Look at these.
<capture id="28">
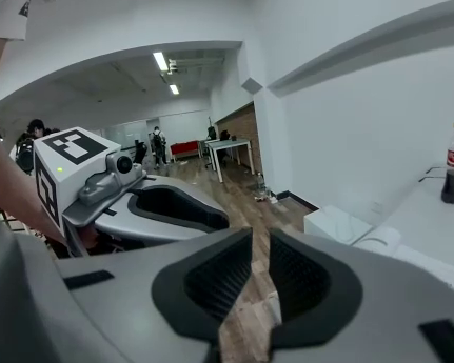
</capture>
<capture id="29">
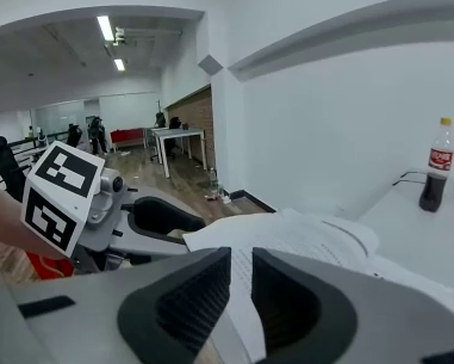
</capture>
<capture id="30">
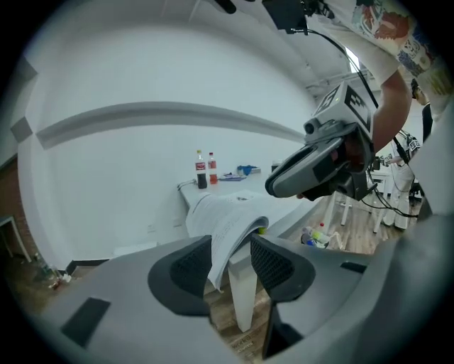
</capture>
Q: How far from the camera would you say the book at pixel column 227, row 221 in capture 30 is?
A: 0.20 m
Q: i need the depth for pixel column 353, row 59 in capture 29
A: 0.71 m
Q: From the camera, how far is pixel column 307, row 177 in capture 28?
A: 1.63 m
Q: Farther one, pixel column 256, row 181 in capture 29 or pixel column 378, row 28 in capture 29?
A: pixel column 256, row 181 in capture 29
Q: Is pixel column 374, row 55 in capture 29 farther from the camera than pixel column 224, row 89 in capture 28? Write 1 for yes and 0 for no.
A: 0
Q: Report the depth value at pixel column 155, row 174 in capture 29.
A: 3.31 m
